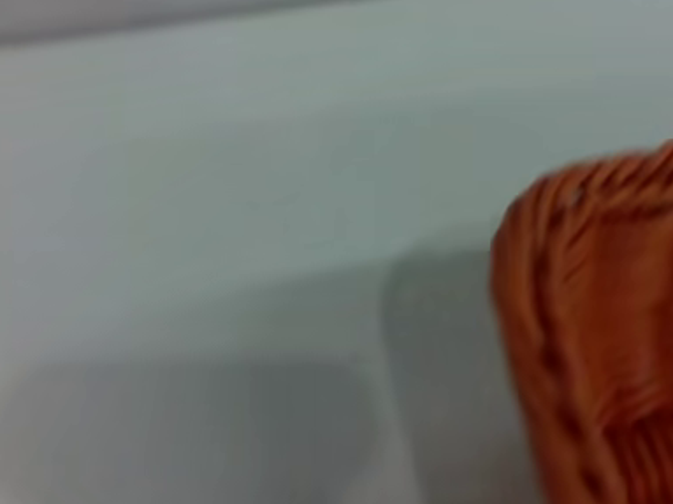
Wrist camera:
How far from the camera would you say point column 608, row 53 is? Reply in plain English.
360 mm or so.
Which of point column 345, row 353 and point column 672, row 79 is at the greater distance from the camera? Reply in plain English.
Point column 672, row 79 is deeper.
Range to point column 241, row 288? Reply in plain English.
The depth is 305 mm.
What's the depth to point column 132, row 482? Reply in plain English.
Maybe 276 mm.
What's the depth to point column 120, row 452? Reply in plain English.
The camera is 280 mm from point column 120, row 452.
